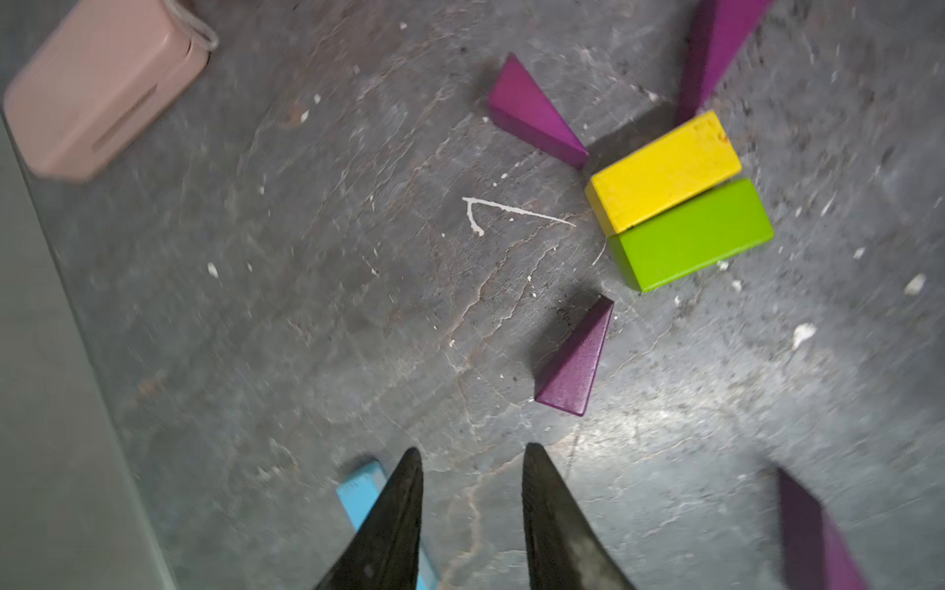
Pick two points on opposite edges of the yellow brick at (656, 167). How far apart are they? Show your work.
Real size ≈ 3.0 cm
Edges: (645, 145), (676, 205)
Apparent size = sqrt((676 - 645)^2 + (205 - 145)^2) = 68 px
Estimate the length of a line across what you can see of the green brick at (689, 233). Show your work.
Real size ≈ 3.0 cm
Edges: (677, 206), (704, 268)
Apparent size = sqrt((704 - 677)^2 + (268 - 206)^2) = 68 px
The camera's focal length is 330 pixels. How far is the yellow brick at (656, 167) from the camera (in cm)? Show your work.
Distance from the camera = focal length * real size / apparent size = 330 * 3.0 / 68 = 14.6 cm
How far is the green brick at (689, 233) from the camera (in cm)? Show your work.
Distance from the camera = focal length * real size / apparent size = 330 * 3.0 / 68 = 14.6 cm
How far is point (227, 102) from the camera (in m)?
0.239
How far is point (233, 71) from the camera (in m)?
0.236
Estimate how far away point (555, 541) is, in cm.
6.5
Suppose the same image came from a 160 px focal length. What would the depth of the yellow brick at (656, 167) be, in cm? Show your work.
Distance from the camera = focal length * real size / apparent size = 160 * 3.0 / 68 = 7.1 cm
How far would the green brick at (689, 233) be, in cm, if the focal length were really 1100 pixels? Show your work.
Distance from the camera = focal length * real size / apparent size = 1100 * 3.0 / 68 = 48.5 cm
